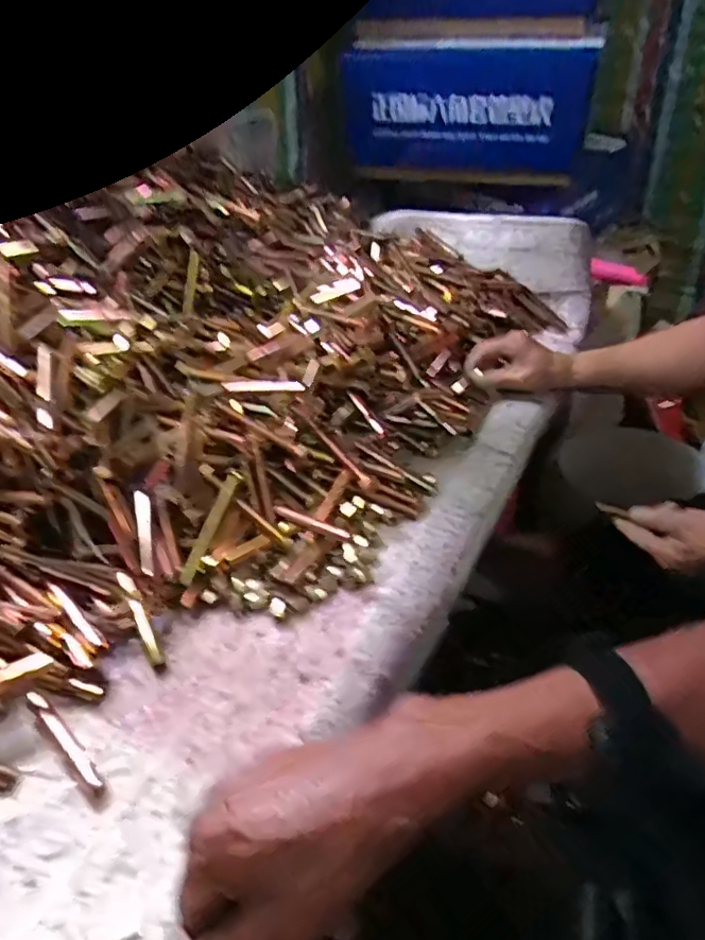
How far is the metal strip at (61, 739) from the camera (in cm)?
39.7
